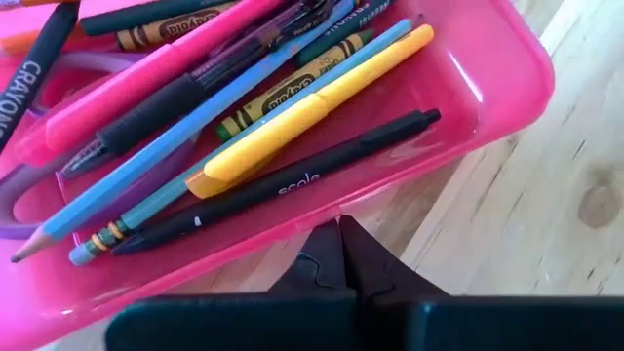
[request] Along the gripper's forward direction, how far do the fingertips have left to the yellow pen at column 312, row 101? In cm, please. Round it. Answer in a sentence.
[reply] The approach-axis offset between the TCP and the yellow pen at column 312, row 101 is 3 cm.
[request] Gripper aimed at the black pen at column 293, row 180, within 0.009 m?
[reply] no
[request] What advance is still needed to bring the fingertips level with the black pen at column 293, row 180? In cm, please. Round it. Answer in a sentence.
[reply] The along-axis distance from the fingertips to the black pen at column 293, row 180 works out to 2 cm.
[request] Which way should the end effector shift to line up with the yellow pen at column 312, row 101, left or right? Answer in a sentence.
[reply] To line up with the yellow pen at column 312, row 101, the gripper must shift left.
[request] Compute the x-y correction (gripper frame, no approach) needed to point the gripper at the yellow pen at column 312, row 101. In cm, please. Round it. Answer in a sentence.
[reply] The in-plane displacement from the gripper axis to the yellow pen at column 312, row 101 amounts to 1 cm to the left and 4 cm up.
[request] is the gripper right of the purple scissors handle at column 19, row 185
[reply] yes
